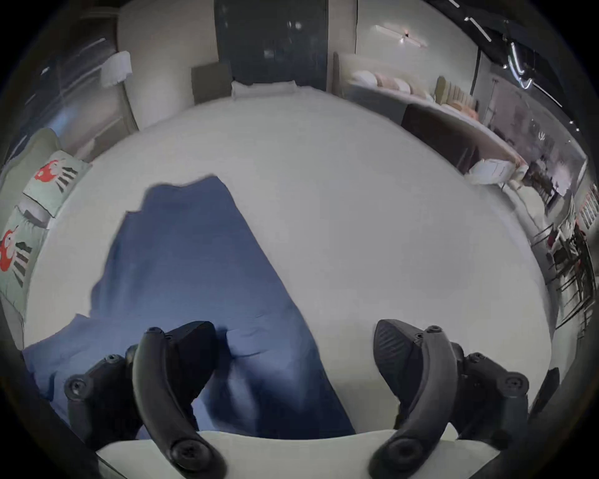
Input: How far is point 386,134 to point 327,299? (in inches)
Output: 15.9 inches.
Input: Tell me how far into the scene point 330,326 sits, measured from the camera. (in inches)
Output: 4.5 inches.
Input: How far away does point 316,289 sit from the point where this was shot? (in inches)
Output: 5.2 inches.
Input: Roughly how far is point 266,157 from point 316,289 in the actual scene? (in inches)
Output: 8.3 inches.
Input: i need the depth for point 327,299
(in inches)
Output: 5.0 inches.
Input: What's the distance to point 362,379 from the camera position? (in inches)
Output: 3.6 inches.
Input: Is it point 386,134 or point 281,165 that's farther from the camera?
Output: Point 386,134.
